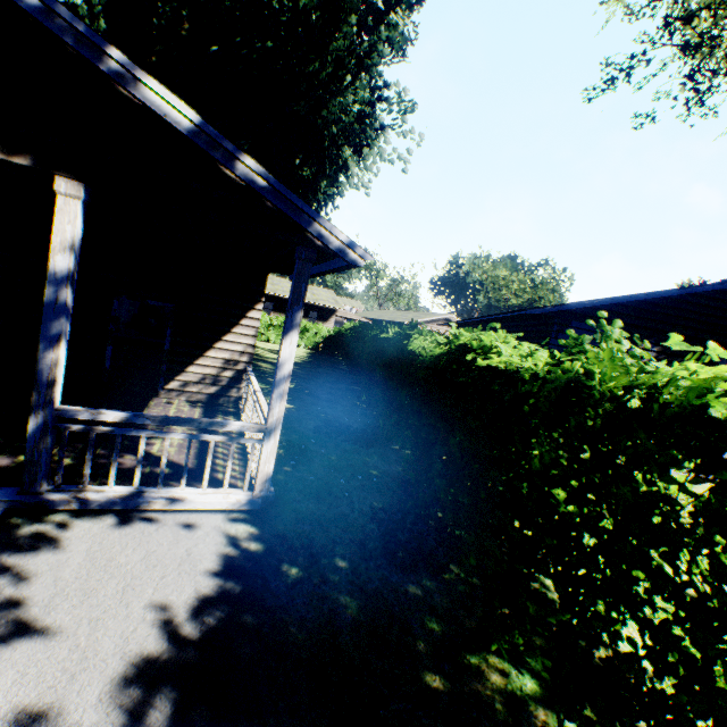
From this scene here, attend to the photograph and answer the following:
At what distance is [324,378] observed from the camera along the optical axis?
57.8ft

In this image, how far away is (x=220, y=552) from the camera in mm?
4027

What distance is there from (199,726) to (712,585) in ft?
10.3

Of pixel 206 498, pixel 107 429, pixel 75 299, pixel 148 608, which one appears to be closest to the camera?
pixel 148 608

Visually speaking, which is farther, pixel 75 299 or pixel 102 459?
pixel 75 299

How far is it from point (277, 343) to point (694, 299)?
2584 cm

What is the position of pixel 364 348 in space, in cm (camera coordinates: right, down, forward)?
(2, -67, 1584)

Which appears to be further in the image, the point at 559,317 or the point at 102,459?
the point at 559,317

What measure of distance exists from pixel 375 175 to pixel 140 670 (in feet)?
85.0

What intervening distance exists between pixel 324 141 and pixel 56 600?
16.7 meters

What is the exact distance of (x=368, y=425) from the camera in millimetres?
10719

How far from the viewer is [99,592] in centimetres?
320

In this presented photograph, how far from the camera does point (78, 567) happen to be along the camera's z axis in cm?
342

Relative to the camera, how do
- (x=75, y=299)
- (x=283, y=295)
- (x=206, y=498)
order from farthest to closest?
(x=283, y=295), (x=75, y=299), (x=206, y=498)

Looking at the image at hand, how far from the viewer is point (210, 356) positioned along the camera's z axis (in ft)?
29.9

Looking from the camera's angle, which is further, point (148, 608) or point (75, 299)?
point (75, 299)

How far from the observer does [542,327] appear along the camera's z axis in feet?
44.2

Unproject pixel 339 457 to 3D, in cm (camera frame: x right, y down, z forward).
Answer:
(-51, 198, 766)

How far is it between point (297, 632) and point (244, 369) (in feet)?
23.3

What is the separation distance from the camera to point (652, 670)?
73.2 inches

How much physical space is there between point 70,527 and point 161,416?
4.66ft

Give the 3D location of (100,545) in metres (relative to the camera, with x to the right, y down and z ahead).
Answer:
(-2.72, 1.88, 3.75)

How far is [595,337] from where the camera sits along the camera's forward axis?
3059 mm
